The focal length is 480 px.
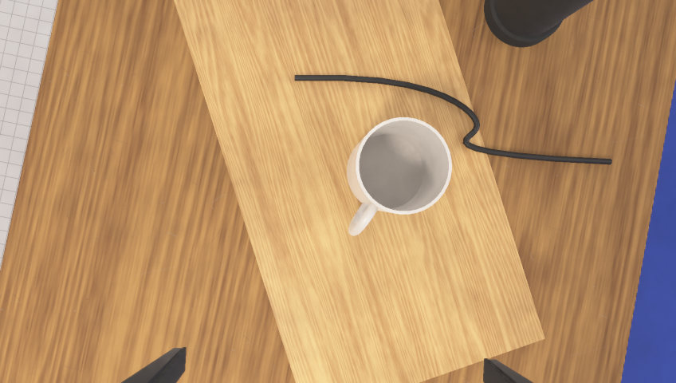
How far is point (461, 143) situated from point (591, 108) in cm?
16.4

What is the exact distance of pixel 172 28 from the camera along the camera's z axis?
1.790 feet

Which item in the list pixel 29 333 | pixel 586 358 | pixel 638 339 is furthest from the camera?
pixel 638 339

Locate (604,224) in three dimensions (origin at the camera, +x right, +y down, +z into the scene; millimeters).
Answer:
(318, 40, 575)

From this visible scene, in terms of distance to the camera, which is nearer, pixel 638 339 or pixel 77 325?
pixel 77 325

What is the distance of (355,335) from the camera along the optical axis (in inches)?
21.73

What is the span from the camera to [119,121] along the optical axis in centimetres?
54.1

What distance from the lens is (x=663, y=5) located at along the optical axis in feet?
1.91

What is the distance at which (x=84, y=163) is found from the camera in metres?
0.54

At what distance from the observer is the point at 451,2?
1.859 ft

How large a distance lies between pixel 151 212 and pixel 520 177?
42.8 cm

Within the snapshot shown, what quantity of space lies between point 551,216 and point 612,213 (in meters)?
0.08

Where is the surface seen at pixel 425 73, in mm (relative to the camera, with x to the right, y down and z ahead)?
(102, -137, 561)

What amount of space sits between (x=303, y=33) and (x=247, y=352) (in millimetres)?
369

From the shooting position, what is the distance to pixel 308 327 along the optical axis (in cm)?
54.9

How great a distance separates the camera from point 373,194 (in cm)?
55.1

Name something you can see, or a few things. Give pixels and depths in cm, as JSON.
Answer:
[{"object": "mug", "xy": [398, 170], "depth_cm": 55.4}]

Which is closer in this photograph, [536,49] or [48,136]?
[48,136]
